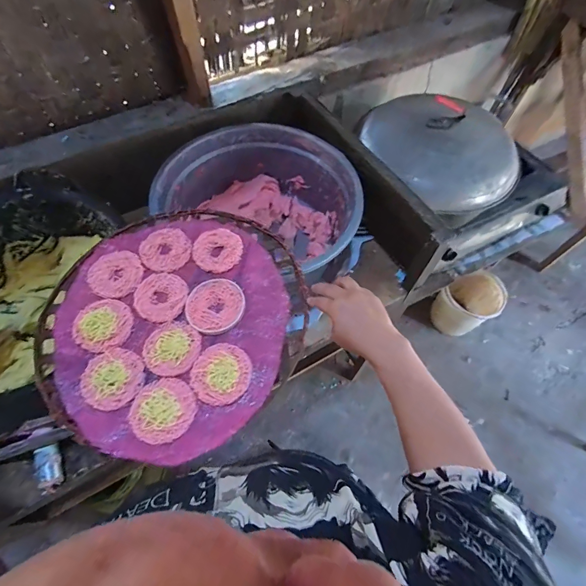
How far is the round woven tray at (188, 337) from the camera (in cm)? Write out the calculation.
Endpoints: (35, 332), (306, 330)
Physical size ≈ 40.4 cm
Apparent size = sqrt((306 - 35)^2 + (332 - 330)^2) = 271 px
Focal length ≈ 340 px
Distance = focal length * physical size / apparent size = 340 * 40.4 / 271 = 50.7 cm
